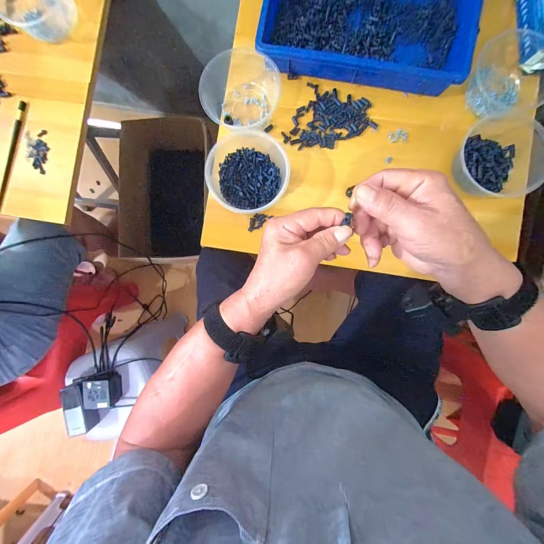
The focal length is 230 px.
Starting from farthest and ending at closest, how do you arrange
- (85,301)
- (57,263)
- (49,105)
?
(85,301), (57,263), (49,105)

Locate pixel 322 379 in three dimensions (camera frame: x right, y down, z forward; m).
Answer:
(0.074, 0.157, 0.339)

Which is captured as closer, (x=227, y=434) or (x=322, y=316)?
(x=227, y=434)

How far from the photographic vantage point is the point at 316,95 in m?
0.447

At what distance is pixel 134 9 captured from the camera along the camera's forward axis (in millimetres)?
755

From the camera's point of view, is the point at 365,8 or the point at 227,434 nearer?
the point at 227,434

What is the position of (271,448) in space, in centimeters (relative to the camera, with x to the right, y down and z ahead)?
(-0.1, 17.2, 22.6)

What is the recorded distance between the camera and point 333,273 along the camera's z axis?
838 millimetres

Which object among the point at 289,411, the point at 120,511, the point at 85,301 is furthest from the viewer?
the point at 85,301

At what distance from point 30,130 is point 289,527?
76.4 centimetres

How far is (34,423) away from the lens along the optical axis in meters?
1.168

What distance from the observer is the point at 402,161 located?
43.0 cm

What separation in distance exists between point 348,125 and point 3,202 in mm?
720

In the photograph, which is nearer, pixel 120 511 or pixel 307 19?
pixel 120 511

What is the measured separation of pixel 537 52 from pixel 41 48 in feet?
3.026

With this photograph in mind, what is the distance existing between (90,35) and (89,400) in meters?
0.872

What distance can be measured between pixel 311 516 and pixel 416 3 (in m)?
0.753

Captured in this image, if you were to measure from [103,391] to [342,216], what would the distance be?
79.9 cm

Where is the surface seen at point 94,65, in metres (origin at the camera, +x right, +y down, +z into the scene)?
(-0.362, -0.420, 0.472)

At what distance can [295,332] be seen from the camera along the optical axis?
89.0 centimetres

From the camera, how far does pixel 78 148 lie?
1.587ft

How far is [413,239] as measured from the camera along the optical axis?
0.635ft

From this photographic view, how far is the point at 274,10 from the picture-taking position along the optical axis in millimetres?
419
